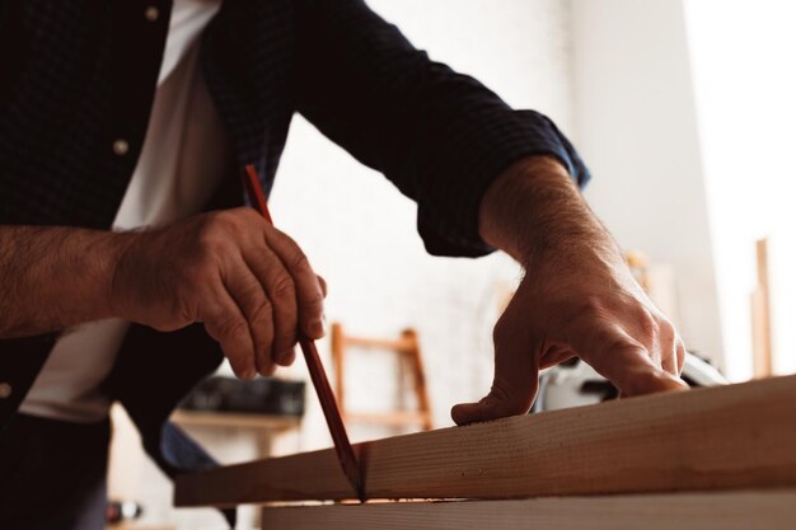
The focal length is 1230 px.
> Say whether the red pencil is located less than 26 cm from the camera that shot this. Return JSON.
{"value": false}
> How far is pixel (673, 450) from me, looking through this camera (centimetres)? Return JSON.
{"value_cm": 39.4}
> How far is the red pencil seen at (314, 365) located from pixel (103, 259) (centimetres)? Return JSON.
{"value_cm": 12.3}
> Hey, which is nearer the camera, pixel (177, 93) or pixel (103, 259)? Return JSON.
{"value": "pixel (103, 259)"}
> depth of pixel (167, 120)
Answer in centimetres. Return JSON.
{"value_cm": 81.5}
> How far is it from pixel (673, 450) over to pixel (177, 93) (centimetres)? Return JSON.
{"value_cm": 51.3}
